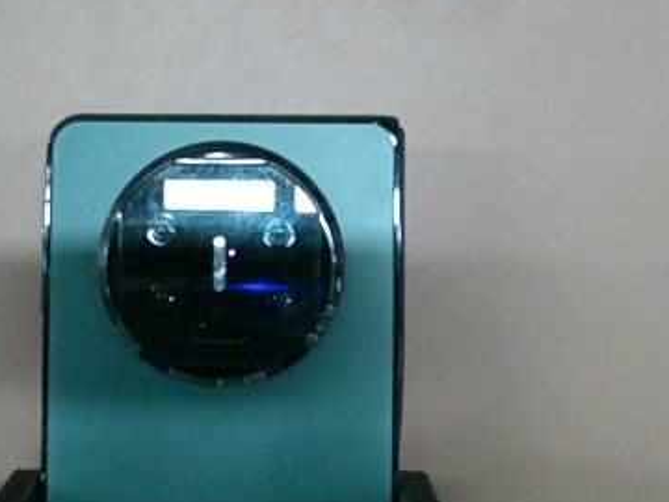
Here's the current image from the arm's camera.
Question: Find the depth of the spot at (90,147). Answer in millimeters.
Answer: Approximately 126 millimeters.

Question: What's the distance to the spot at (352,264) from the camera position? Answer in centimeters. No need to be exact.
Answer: I'd estimate 13 centimeters.

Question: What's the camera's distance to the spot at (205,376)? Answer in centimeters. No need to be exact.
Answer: Close to 12 centimeters.

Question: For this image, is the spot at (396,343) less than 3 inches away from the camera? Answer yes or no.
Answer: no

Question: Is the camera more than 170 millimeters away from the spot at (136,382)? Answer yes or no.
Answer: no

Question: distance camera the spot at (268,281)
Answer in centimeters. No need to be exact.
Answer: Roughly 12 centimeters.

